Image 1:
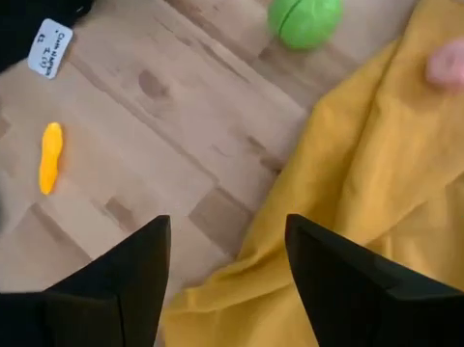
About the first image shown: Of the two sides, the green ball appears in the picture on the right.
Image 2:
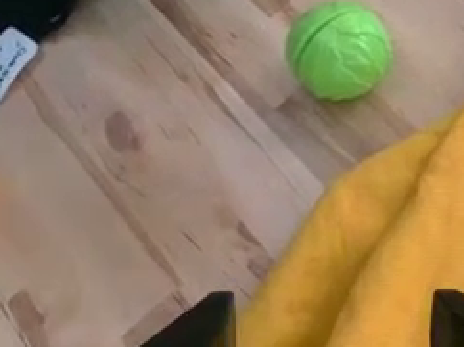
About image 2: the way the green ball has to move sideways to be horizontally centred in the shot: left.
